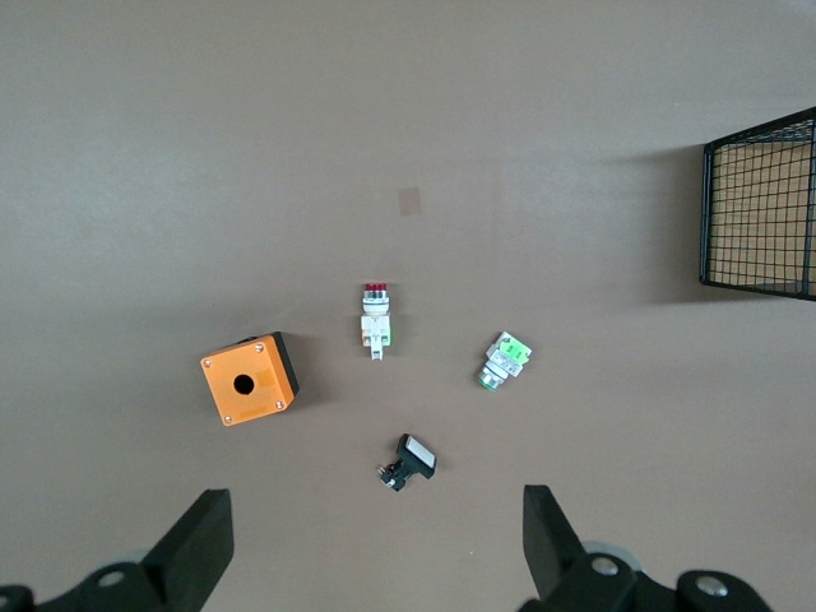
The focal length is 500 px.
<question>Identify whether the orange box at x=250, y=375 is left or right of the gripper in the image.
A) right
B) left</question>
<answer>B)</answer>
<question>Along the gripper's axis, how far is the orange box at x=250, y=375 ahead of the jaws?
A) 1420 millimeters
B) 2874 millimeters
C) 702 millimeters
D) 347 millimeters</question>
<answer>D)</answer>
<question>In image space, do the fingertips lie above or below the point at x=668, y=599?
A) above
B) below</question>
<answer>A)</answer>
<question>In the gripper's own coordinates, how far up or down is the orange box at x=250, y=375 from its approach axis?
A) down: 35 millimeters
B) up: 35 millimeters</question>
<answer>A)</answer>
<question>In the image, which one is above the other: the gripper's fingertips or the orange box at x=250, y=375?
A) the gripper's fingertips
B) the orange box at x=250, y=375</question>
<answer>B)</answer>
